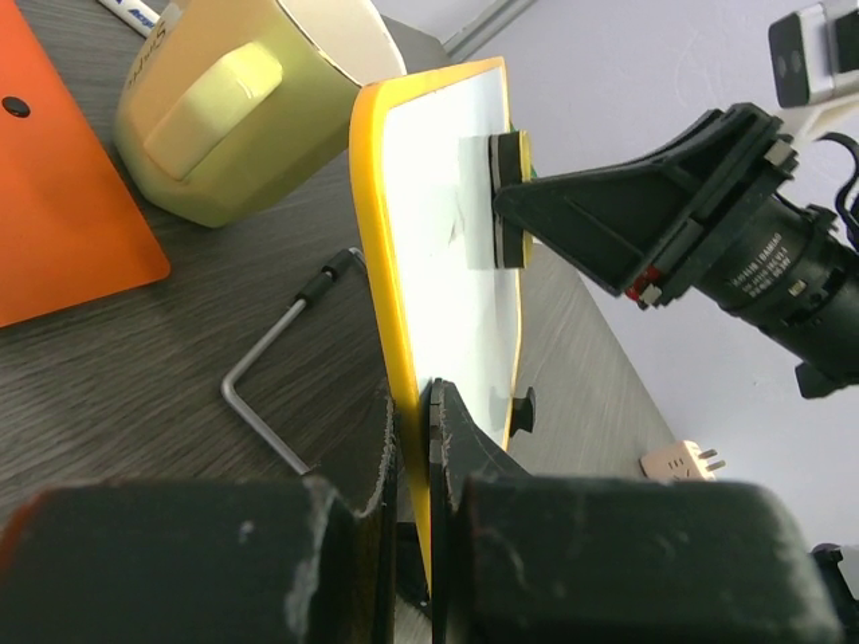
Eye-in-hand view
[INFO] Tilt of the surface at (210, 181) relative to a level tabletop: 82°
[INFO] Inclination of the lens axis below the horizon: 29°
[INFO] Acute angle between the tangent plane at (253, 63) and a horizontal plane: 10°
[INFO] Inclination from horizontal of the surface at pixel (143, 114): 84°
